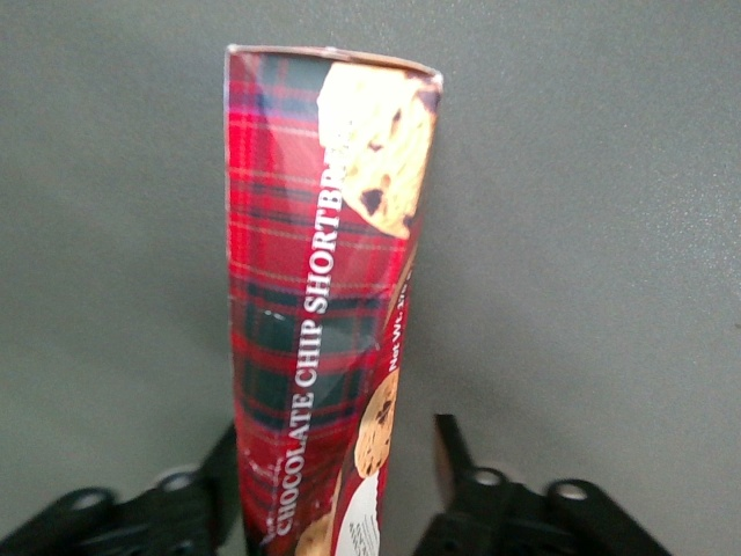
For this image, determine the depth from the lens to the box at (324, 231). About 7.9 cm.
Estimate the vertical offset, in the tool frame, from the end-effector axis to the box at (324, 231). Target offset 7.5 cm up.
